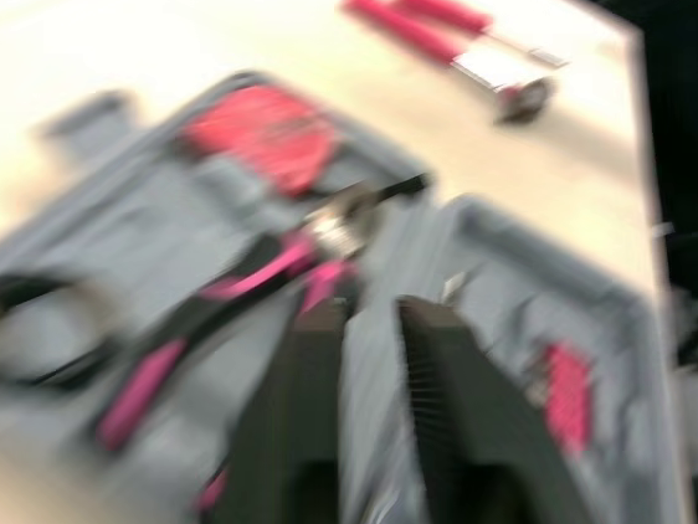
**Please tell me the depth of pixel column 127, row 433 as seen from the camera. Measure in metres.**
0.134 m

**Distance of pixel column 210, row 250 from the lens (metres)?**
0.186 m

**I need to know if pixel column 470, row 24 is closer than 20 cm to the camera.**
no

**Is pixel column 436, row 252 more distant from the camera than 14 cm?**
yes

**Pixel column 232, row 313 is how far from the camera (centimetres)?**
16.9 cm

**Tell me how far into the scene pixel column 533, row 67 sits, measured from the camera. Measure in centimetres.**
43.5 cm

